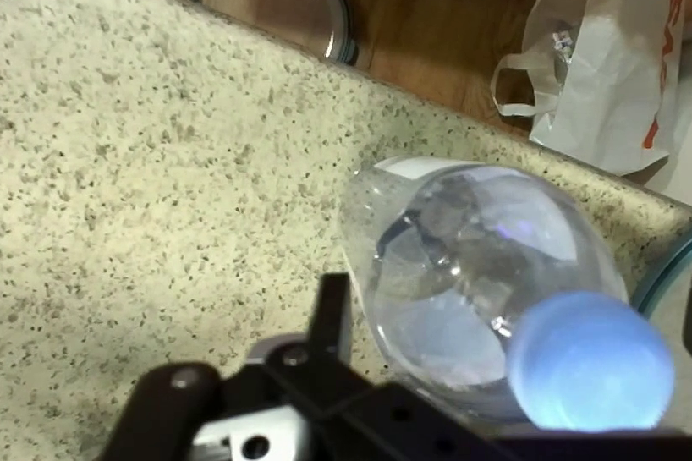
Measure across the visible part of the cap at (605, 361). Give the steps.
Physical size: about 3.4 cm
Endpoints: (505, 361), (672, 361)
Size in pixels = 672 - 505 = 167 px
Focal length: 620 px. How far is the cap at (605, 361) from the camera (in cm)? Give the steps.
Distance = focal length * physical size / size in pixels = 620 * 3.4 / 167 = 12.6 cm
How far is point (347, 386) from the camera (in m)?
0.106
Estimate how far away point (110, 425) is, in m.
0.355
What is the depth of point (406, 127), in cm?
36.0
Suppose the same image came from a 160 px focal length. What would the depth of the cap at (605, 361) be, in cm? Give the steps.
Distance = focal length * physical size / size in pixels = 160 * 3.4 / 167 = 3.3 cm
